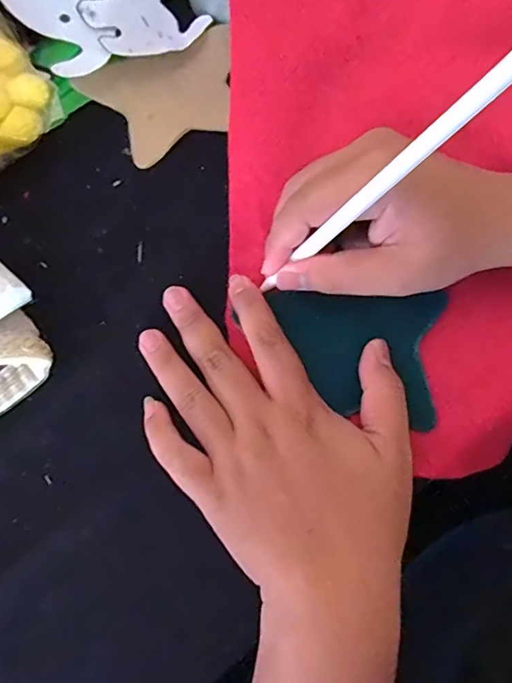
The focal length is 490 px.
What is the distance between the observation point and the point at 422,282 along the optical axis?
0.24 meters

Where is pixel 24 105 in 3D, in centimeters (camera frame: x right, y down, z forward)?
(-13.8, -14.1, 28.7)

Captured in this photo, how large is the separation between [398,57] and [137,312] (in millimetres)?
229

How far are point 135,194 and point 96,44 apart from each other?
0.324 feet

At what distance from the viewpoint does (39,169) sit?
0.31 metres

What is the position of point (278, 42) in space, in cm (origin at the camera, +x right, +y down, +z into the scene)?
(1.4, -17.7, 27.6)

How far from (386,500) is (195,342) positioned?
0.412ft

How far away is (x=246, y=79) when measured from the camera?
0.891 ft

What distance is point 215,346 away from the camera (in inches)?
10.64

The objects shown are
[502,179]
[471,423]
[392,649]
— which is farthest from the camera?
[471,423]

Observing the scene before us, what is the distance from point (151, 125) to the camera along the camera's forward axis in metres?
0.31

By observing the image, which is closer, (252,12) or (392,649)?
(392,649)

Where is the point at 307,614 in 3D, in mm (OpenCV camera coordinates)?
(22, 112, 212)

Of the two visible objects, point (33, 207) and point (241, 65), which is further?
point (33, 207)

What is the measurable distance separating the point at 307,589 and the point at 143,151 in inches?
10.21

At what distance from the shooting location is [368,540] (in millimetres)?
226

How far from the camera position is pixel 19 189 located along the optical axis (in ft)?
1.01

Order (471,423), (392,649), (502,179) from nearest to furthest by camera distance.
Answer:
(392,649), (502,179), (471,423)

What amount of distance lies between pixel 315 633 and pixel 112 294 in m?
0.20

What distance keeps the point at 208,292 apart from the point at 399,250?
0.11 meters

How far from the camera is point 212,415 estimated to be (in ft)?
0.83

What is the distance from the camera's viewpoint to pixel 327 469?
0.24m

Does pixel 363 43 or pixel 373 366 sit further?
pixel 363 43
